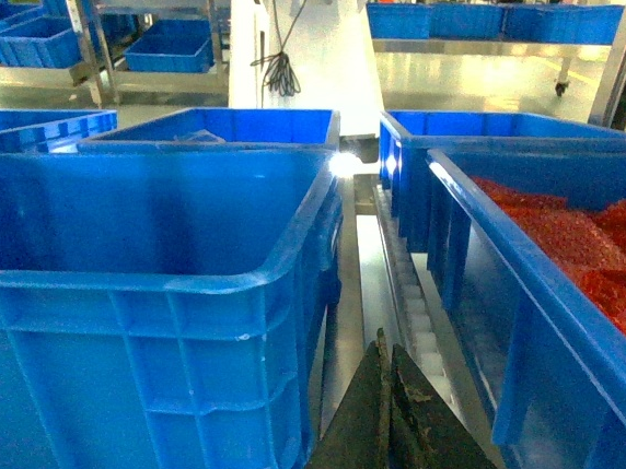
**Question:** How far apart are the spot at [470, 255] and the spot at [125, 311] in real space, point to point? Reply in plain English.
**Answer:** I get 31.5cm.

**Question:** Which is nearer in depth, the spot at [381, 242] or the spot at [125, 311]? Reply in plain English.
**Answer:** The spot at [125, 311], it seems.

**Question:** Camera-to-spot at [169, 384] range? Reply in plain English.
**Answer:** I'd estimate 22.9cm.

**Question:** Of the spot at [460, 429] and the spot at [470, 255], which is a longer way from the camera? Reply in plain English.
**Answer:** That's the spot at [470, 255].

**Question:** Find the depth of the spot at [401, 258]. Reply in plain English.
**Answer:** 68.5cm.

